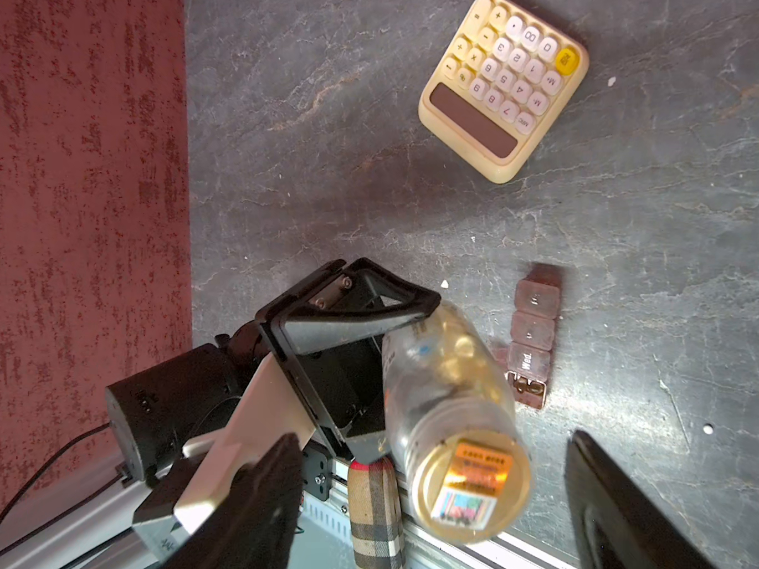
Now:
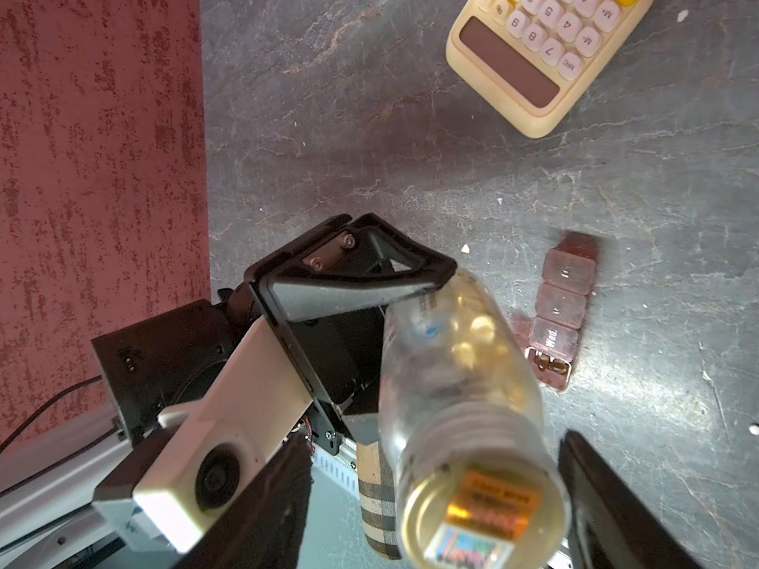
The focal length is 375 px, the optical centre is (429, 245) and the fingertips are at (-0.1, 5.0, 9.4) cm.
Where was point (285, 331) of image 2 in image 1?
[293, 364]
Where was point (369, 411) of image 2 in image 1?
[369, 431]
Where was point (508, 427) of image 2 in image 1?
[487, 411]
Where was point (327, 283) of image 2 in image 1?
[332, 319]
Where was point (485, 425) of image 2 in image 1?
[469, 411]
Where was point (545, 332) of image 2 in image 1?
[521, 355]
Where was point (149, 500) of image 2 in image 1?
[189, 513]
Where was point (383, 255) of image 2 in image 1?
[376, 293]
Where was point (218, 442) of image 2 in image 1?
[244, 461]
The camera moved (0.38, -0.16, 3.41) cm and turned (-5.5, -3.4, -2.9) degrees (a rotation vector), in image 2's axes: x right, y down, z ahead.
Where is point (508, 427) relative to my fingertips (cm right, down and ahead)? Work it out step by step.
In image 1: (487, 411)
Lens distortion: small
Corrected for the turn = (487, 411) rotated by (5.5, 3.4, 2.9) degrees = (500, 374)
Shift in y = 374 - 427 = -53 px
Pixels from centre = 374 - 245 = 129 px
Depth = (focal length · move down - pixels from centre · move ahead) / shift = (375 · (-0.16) - 129 · 3.41) / (-53) = (-60 - 439.89) / (-53) = -499.89 / (-53) = 9.4 cm
Right of the camera ≈ 2.0 cm
Down from the camera ≈ 4.3 cm
Offset = (right, down, depth) - fingertips = (2.0, 4.3, 9.4) - (-0.1, 5.0, 9.4) = (2.1, -0.7, 0.0) cm
Between the fingers? maybe
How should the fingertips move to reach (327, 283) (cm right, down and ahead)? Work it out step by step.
In image 1: (332, 319)
Lens distortion: small
Corrected for the turn = (332, 319) rotated by (5.5, 3.4, 2.9) degrees = (354, 277)
Shift in x = 354 - 327 = 27 px
Pixels from centre = 354 - 429 = -75 px
Depth = (focal length · move right - pixels from centre · move ahead) / shift = (375 · 0.38 - (-75) · 3.41) / 27 = (142.5 - (-255.75)) / 27 = 398.25 / 27 = 14.8 cm
Right of the camera = (x - centre x) · depth / focal length = (327 - 429) · 14.8 / 375 = -4.0 cm
Down from the camera = (y - centre y) · depth / focal length = (283 - 245) · 14.8 / 375 = 1.5 cm
Offset = (right, down, depth) - fingertips = (-4.0, 1.5, 14.8) - (-0.1, 5.0, 9.4) = (-3.9, -3.5, 5.4) cm
Between the fingers? no
